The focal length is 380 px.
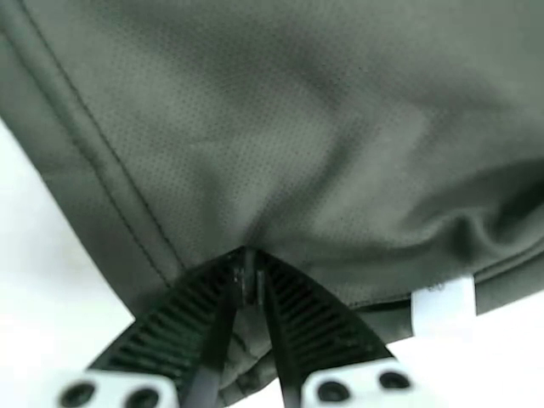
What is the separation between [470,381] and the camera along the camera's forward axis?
0.497ft

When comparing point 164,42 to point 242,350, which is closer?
point 164,42

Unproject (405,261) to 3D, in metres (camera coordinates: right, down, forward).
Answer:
(0.045, 0.019, 0.128)

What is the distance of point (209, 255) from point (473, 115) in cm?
8.9

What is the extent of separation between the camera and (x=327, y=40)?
0.095 meters

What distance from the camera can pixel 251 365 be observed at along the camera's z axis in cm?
13.8

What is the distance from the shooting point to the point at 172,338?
84mm

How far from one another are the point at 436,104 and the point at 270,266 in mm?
65

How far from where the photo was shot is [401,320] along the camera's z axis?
13.7 centimetres

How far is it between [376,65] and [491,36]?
0.032 metres

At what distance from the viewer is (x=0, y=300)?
128 millimetres

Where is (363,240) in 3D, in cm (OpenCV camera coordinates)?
(2.9, 1.2, 12.3)

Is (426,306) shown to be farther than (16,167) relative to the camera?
Yes

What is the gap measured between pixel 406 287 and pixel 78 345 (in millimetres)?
117

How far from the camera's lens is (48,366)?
0.142 m

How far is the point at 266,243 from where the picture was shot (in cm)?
12.3

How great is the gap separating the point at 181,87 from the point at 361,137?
5.0 cm

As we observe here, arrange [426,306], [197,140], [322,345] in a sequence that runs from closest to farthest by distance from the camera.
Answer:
[322,345] → [197,140] → [426,306]

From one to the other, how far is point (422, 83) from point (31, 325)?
0.147 metres

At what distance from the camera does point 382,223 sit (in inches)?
4.75

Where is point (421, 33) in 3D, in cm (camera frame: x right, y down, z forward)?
(3.8, -4.3, 9.7)

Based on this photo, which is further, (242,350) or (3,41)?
(242,350)

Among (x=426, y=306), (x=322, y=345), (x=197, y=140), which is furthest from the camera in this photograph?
(x=426, y=306)
